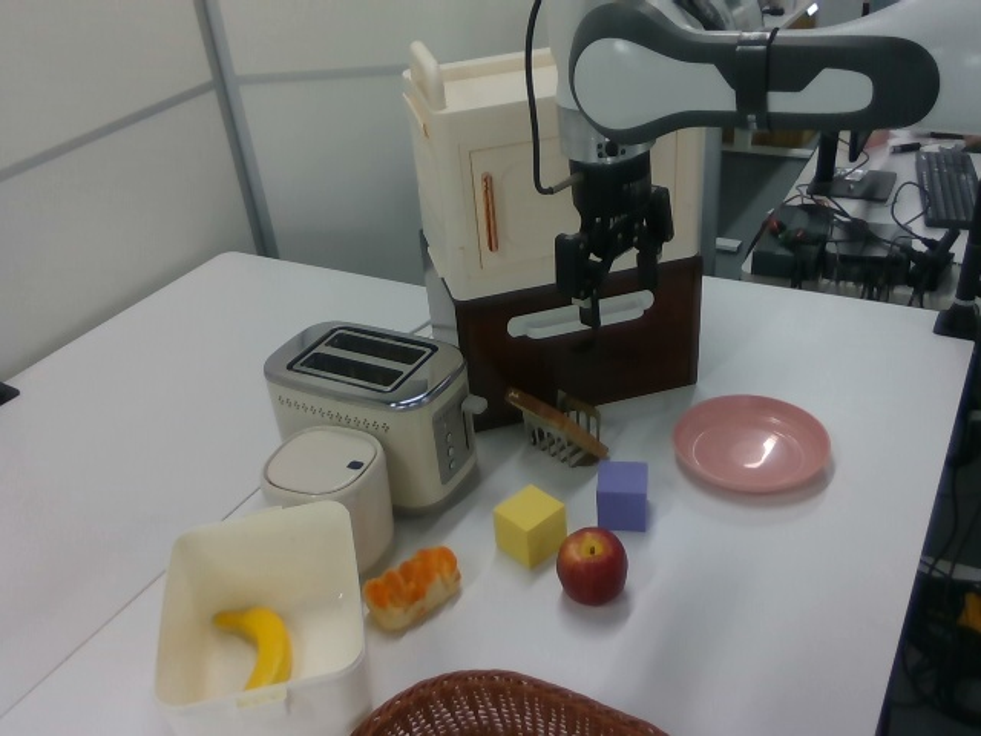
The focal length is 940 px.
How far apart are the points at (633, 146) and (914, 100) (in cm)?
27.3
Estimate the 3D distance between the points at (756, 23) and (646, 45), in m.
0.138
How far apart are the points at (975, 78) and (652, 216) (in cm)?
39.0
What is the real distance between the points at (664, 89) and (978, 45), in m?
0.198
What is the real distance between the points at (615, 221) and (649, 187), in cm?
4.5
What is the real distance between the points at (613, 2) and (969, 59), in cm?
28.4
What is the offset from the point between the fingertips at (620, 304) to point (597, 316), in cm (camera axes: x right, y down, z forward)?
-2.8, 1.5, -3.9
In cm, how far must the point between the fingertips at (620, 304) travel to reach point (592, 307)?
5.4
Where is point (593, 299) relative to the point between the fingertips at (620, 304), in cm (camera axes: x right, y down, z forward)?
-3.2, -0.1, -5.0
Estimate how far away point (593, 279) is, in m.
0.895
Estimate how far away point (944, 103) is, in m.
0.600
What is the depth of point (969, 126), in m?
0.614
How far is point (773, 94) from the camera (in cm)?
63.0
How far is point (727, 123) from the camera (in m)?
0.660
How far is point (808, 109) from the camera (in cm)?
62.6
